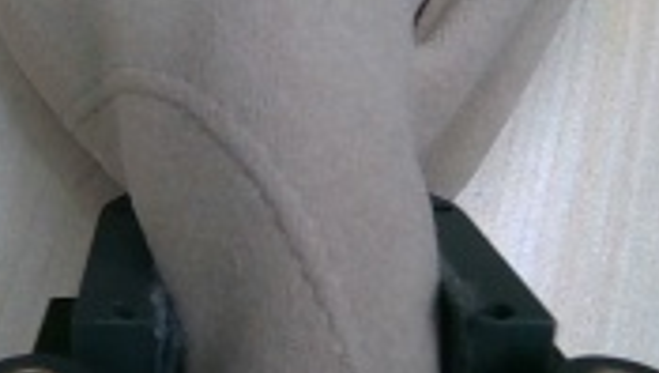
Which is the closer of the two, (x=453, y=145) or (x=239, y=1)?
(x=239, y=1)

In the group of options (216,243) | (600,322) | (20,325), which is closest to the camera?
(216,243)

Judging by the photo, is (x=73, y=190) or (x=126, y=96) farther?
(x=73, y=190)

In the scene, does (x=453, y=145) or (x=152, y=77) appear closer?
(x=152, y=77)

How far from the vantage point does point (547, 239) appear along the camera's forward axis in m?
0.134

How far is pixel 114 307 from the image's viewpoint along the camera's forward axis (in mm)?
76

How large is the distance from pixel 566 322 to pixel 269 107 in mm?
69

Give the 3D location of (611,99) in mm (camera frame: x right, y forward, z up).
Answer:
(47, 148, 15)

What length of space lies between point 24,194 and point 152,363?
4.7cm

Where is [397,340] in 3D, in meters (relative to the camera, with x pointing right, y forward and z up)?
(0.006, 0.081, -0.015)

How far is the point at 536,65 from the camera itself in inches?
5.69

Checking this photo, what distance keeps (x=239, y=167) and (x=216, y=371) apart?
2.0cm

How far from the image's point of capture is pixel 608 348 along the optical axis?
0.131m

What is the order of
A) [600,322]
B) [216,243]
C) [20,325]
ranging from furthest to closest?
[600,322] → [20,325] → [216,243]

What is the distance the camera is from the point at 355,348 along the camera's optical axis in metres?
0.078

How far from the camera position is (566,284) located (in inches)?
5.22

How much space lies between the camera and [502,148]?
0.440 feet

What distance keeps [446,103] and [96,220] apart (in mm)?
49

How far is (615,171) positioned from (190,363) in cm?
8.9

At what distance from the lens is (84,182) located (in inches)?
4.29

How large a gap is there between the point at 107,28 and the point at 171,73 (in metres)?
0.011

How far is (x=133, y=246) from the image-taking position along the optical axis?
0.087 meters

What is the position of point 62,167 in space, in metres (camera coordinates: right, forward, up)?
(-0.037, 0.110, 0.003)
